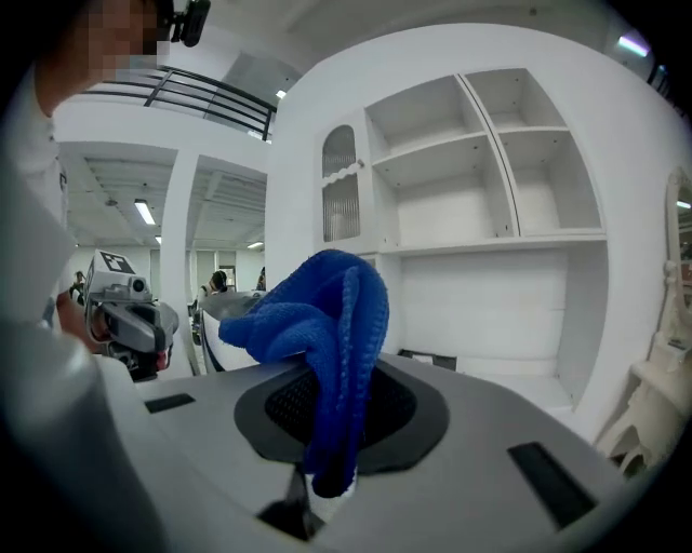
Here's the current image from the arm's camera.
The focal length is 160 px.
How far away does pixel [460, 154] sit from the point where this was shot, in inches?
around 16.3 in
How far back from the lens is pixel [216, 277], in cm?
around 155.8 cm
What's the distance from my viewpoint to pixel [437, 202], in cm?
around 61.1 cm
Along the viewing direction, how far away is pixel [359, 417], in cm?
around 7.0 cm
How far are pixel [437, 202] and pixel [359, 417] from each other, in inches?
around 29.8 in
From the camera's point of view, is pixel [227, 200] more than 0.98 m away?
yes
